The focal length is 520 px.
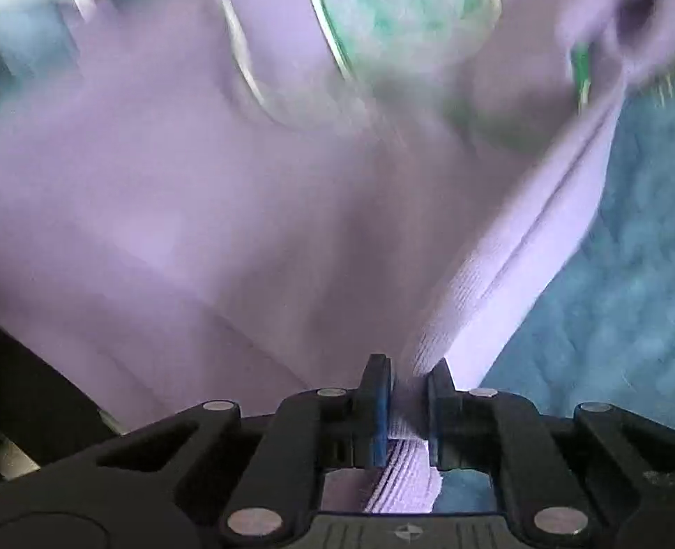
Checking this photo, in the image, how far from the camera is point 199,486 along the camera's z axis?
7.1cm

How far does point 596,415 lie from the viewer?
0.264ft

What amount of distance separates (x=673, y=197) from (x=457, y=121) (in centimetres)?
11.8

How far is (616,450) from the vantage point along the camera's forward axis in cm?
6.8

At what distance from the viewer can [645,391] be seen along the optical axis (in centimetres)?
17.5

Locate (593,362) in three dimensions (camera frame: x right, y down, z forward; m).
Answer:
(0.102, 0.037, 0.188)

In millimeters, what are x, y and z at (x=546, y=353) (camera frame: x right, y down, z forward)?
(84, 33, 195)

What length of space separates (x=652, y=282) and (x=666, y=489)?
0.167 m

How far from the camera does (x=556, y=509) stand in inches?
2.22

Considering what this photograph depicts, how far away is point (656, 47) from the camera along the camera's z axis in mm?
243

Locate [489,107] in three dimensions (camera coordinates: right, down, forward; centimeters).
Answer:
(7.8, -8.7, 25.0)

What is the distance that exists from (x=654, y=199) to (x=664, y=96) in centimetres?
7.7

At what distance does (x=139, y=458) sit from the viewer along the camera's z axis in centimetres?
7.8

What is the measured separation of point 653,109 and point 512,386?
172 mm

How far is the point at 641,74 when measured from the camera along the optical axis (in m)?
0.241

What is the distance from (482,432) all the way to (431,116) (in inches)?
8.23

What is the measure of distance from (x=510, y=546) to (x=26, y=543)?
5.9cm

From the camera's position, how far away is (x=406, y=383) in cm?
12.2

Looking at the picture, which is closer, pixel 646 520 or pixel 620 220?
pixel 646 520

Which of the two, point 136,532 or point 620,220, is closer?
point 136,532

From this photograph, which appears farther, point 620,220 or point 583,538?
point 620,220
